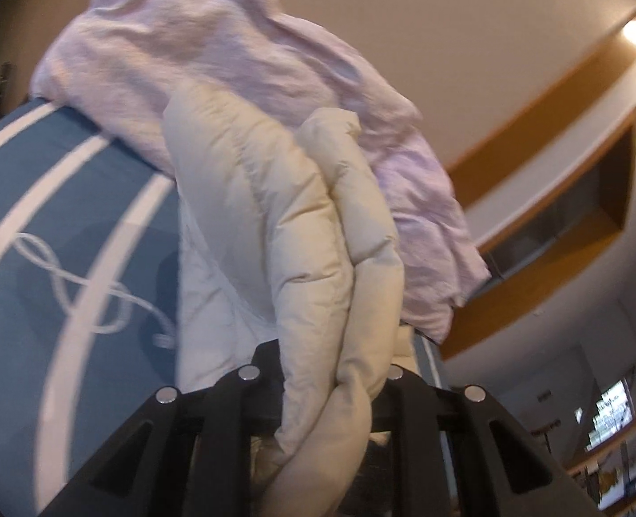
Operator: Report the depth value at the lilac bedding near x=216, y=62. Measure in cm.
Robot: 30.8cm
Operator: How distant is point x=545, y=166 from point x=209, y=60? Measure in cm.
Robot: 91.9cm
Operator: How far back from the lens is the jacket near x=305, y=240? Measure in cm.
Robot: 8.7cm
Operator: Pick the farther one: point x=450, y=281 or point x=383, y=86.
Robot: point x=450, y=281
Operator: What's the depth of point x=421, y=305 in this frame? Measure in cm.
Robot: 65.1cm
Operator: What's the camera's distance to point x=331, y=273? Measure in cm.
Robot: 8.4cm
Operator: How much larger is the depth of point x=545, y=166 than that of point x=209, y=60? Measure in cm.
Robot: 29.5cm
